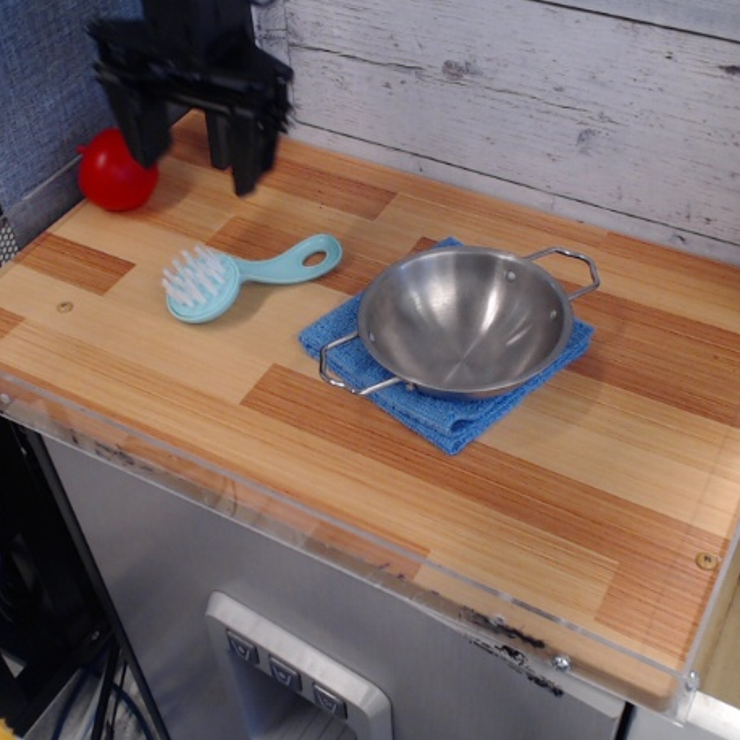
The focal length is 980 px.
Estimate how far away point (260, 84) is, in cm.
44.7
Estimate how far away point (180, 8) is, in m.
0.42
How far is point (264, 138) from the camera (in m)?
0.46
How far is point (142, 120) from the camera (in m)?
0.48
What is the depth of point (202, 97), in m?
0.46
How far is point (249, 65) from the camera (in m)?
0.44
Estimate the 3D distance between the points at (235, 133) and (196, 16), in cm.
5.4
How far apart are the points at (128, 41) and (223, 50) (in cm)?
4.4
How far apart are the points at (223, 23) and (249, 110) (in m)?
0.04
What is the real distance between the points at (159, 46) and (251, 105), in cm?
4.7
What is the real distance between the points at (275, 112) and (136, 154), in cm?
8.5
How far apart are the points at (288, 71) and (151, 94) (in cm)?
7.5
